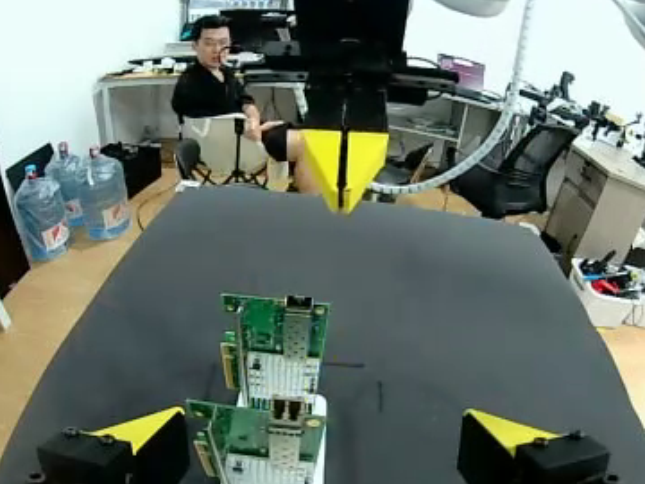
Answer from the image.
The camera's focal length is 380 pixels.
Operator: I need to know which is nearer the camera, the surface at (481,293) or the surface at (185,216).
a: the surface at (185,216)
b: the surface at (481,293)
Robot: b
Operator: I want to know how far the surface at (154,174) is from the camera.
a: 97 inches
b: 54 inches
c: 172 inches
d: 307 inches
Robot: a
Operator: Compute the depth of the surface at (162,449) in camera coordinates.
a: 3 inches
b: 2 inches
Robot: a
Operator: Tell me the distance from the viewpoint to the surface at (631,293).
a: 58 inches
b: 20 inches
c: 41 inches
d: 29 inches
Robot: a
Operator: Need to know how much deeper the surface at (140,63) is than the surface at (486,235).
a: 156 inches
b: 72 inches
c: 341 inches
d: 33 inches
Robot: b
